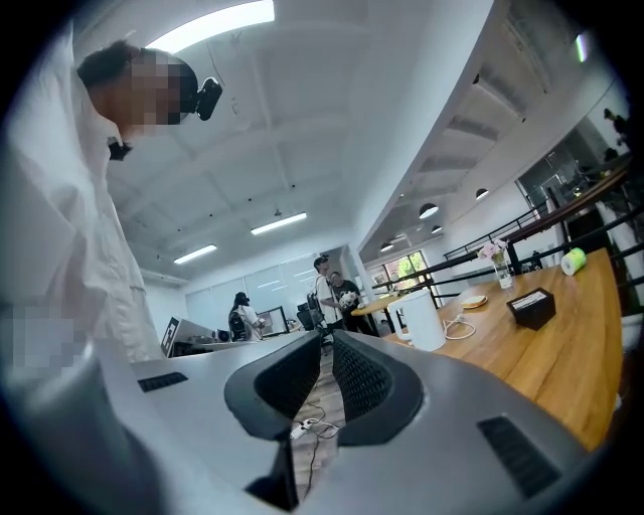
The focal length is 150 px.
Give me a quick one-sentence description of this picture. A fisheye view past dark gripper jaws shows a bright indoor workspace with a wooden table on the right, a person in white close by on the left, and a few people in the background.
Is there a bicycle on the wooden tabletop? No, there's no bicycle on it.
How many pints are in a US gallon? There are 8 US pints in a US gallon.
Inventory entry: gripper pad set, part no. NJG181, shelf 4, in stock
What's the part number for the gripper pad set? The part number is NJG181.
what is distance of the spot at pixel (409, 267) to the camera
(Unit: meters) No need to be exact. Roughly 6.4 m
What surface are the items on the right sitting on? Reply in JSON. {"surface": "wooden tabletop"}
